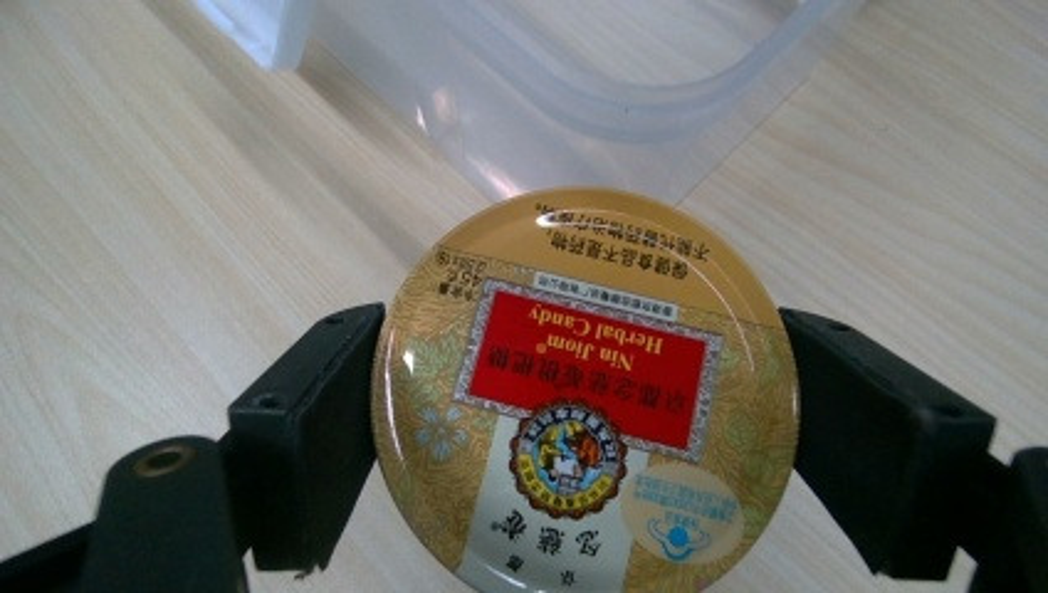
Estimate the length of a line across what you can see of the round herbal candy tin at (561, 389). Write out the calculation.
Actual size ≈ 5.9 cm
Endpoints: (374, 389), (794, 389)
Size in pixels = 794 - 374 = 420 px
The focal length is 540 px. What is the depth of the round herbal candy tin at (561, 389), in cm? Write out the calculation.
Depth = focal length * actual size / size in pixels = 540 * 5.9 / 420 = 7.6 cm
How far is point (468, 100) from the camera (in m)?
0.24
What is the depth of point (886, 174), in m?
0.24
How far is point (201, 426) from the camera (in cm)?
19.5
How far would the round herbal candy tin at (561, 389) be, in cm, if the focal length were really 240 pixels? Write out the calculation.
Depth = focal length * actual size / size in pixels = 240 * 5.9 / 420 = 3.4 cm
